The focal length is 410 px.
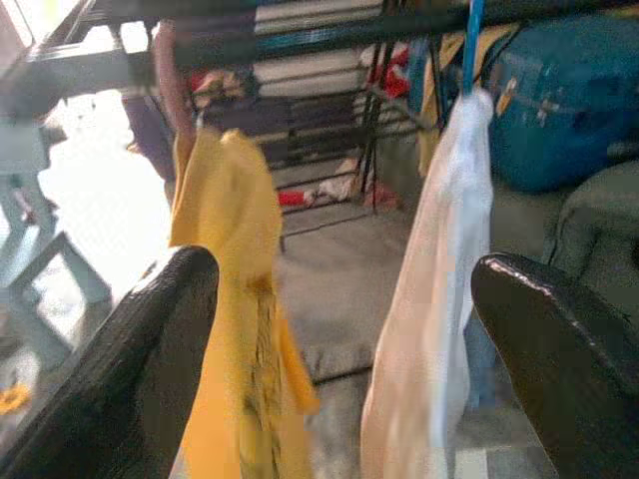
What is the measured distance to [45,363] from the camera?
3.676 ft

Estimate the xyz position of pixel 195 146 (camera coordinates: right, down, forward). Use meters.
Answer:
(-0.074, -0.053, 0.235)

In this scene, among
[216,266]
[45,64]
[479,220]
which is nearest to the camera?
[216,266]

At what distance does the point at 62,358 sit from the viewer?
1140 mm

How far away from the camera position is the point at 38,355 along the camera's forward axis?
1110mm

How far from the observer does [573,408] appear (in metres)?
0.069

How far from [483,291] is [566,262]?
0.726 m

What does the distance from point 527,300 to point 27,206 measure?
1375mm

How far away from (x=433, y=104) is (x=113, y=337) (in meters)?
0.928

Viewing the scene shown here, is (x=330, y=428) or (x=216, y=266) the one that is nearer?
(x=216, y=266)

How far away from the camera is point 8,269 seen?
40.67 inches

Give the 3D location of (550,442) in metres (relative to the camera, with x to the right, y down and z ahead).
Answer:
(0.042, 0.038, 0.076)

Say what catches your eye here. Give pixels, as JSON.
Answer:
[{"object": "pink hanger", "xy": [174, 86]}]

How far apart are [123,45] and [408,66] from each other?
105.3 centimetres

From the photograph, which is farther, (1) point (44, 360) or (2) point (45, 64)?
(1) point (44, 360)

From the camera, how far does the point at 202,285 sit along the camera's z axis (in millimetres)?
88

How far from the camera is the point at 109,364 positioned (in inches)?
2.38

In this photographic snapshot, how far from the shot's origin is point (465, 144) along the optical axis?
303mm
